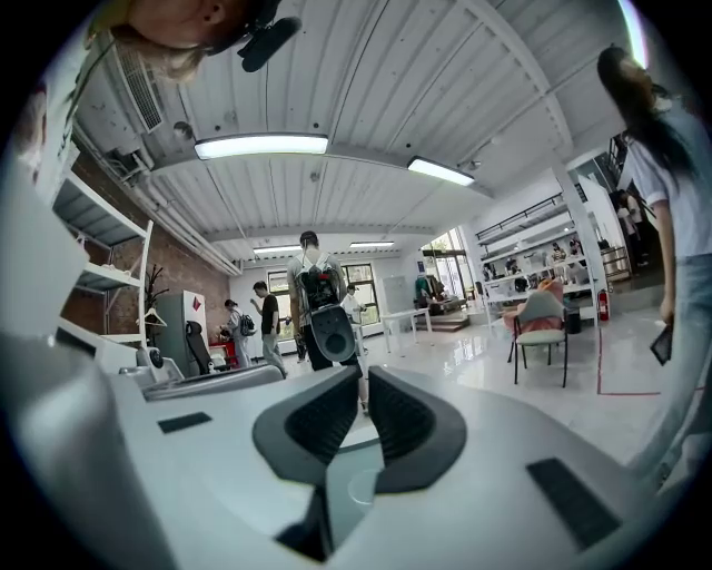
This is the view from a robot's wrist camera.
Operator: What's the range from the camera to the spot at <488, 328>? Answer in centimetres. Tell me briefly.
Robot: The spot at <488, 328> appears at a camera distance of 302.0 cm.
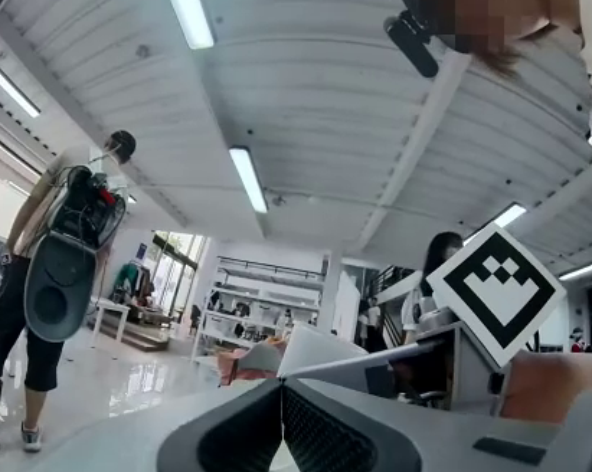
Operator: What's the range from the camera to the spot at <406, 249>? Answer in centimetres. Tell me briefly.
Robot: The spot at <406, 249> appears at a camera distance of 407.0 cm.
